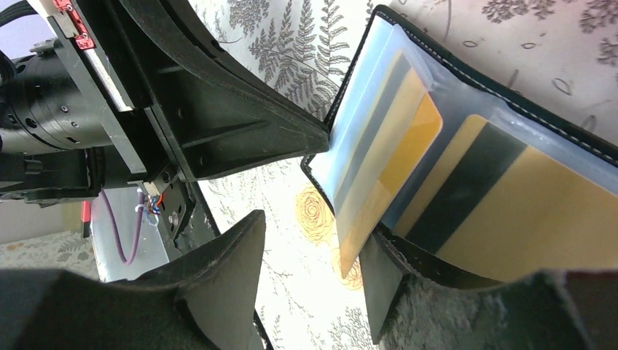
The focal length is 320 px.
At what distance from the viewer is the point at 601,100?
102 mm

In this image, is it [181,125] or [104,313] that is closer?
[104,313]

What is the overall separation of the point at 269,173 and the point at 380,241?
0.480 ft

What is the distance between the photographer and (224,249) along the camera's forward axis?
93 mm

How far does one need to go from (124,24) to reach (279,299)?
0.645 feet

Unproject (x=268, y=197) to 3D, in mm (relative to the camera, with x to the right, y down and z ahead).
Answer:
(-33, 15, 237)

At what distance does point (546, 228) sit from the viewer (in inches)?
4.01

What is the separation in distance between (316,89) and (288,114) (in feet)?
0.121

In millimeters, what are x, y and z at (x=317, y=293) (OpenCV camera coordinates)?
(3, 75, 207)

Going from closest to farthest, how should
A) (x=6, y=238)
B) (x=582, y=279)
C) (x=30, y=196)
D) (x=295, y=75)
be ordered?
(x=582, y=279), (x=295, y=75), (x=30, y=196), (x=6, y=238)

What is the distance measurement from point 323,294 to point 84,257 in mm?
2237

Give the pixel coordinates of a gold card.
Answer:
[390, 156]

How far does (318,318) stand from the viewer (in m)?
0.207

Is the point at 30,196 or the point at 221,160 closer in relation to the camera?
the point at 221,160

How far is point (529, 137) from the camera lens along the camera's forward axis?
10.5 cm

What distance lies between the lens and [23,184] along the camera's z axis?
266 millimetres

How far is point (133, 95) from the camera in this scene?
143mm

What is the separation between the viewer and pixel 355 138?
15.4 centimetres
